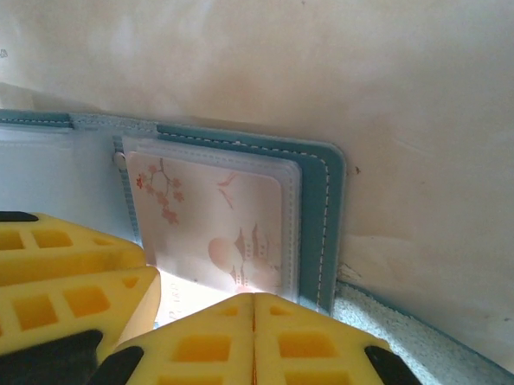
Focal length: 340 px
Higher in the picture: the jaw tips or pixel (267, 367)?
The jaw tips.
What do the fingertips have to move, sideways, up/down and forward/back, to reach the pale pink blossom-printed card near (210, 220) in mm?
13 mm left, then 18 mm up, then 18 mm forward.
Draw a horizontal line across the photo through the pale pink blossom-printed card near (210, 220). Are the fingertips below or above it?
Below.
